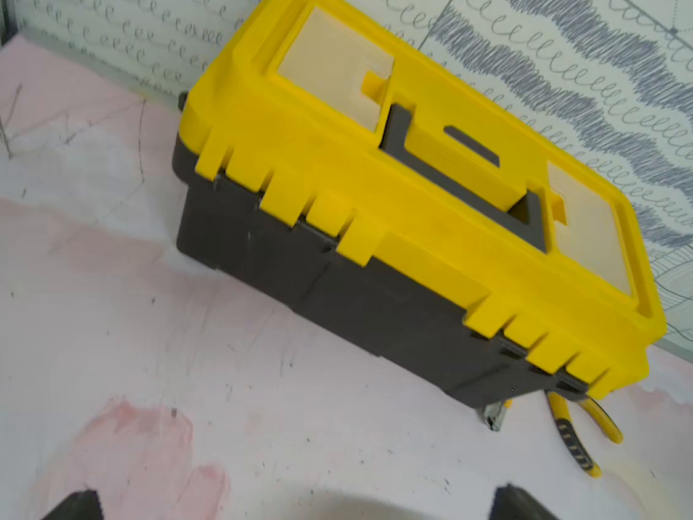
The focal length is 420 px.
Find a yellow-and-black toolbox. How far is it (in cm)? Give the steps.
Position in the image: (415, 206)
Edges: (193, 85), (650, 345)
Apparent size = √((650 - 193)² + (345 - 85)²) = 526 px
Physical size ≈ 32.6 cm
Depth = focal length · physical size / apparent size = 420 · 32.6 / 526 = 26.0 cm
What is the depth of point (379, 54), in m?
0.29
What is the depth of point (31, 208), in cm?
33.4
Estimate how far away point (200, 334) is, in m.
0.34
